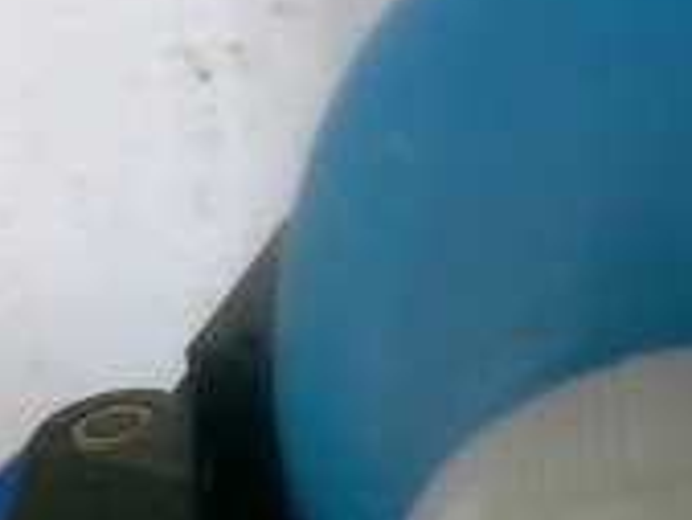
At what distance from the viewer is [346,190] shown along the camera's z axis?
0.09m

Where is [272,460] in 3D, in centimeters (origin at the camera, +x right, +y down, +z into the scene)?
(-0.7, 2.1, 9.7)

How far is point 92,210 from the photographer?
379mm

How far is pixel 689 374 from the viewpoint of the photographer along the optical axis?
0.07 metres

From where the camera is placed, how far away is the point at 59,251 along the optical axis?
39.2 cm

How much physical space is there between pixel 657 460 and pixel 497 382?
0.02 metres

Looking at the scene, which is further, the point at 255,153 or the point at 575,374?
the point at 255,153

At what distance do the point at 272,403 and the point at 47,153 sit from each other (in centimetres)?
30.2

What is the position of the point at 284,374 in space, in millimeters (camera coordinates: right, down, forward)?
(-6, 12, 93)

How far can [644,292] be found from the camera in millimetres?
72

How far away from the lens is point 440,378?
7.9 centimetres

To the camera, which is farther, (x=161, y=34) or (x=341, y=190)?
(x=161, y=34)

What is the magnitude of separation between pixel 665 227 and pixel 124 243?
329 millimetres

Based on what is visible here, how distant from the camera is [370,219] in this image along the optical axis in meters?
0.08

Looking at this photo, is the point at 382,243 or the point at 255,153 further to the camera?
the point at 255,153

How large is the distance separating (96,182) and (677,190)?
0.33m

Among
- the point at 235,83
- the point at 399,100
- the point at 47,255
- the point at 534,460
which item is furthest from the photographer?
the point at 47,255

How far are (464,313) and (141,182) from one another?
303 millimetres

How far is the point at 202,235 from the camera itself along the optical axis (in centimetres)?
36.8

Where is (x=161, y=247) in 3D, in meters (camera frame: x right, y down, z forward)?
(-0.071, -0.005, 0.377)

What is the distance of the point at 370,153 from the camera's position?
86mm

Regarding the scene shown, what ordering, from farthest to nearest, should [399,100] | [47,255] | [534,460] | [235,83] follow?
1. [47,255]
2. [235,83]
3. [399,100]
4. [534,460]
